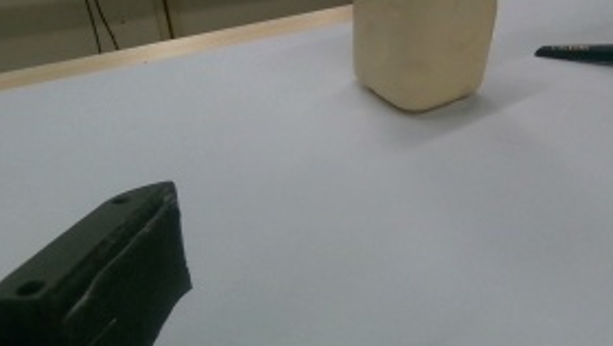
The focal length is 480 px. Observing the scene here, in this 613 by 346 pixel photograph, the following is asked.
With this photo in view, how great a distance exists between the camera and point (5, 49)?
1.282 meters

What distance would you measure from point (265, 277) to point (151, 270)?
0.144m

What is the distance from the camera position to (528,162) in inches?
11.17

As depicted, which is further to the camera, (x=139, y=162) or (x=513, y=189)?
(x=139, y=162)

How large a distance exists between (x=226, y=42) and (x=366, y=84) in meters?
0.208

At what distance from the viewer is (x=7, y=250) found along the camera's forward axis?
0.245 m

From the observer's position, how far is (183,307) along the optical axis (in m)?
0.211

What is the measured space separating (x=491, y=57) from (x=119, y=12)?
1.231m

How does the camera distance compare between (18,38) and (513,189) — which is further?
(18,38)

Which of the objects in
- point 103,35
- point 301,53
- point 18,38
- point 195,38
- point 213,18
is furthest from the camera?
point 213,18

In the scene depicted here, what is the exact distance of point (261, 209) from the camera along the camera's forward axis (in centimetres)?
26.2

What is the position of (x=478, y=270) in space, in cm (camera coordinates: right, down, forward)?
(8.2, 4.6, 21.8)

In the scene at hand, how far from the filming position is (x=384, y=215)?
9.94 inches

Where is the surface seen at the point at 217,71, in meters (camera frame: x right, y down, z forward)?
(-0.072, -0.084, 0.400)

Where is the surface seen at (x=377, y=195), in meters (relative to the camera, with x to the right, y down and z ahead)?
(0.041, 0.013, 0.266)

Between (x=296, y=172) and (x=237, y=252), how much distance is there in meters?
0.070

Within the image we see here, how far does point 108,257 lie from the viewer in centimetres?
7.1

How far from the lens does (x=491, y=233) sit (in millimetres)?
237

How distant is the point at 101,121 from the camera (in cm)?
34.2

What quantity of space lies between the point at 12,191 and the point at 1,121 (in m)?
0.089

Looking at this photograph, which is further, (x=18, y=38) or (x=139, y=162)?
(x=18, y=38)

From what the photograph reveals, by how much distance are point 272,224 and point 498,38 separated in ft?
1.067

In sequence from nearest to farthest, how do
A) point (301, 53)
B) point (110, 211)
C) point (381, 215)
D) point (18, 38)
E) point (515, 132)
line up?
point (110, 211), point (381, 215), point (515, 132), point (301, 53), point (18, 38)
